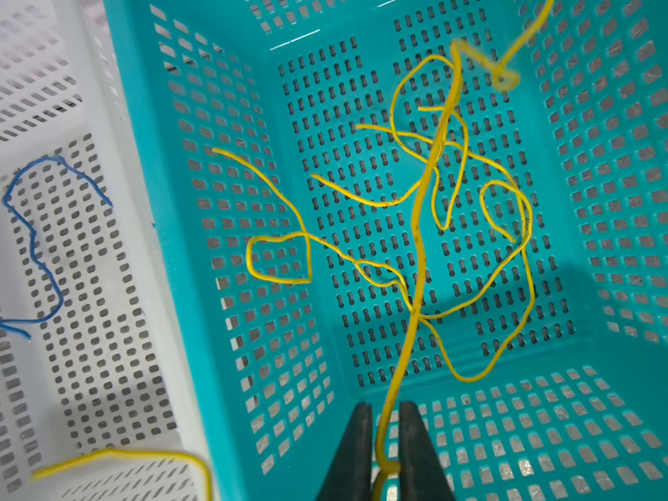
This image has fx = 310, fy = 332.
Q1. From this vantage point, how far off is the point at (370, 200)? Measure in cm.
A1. The point at (370, 200) sits 24.3 cm from the camera.

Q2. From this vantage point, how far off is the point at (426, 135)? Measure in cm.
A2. The point at (426, 135) sits 23.0 cm from the camera.

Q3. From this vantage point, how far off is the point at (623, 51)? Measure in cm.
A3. The point at (623, 51) sits 13.2 cm from the camera.

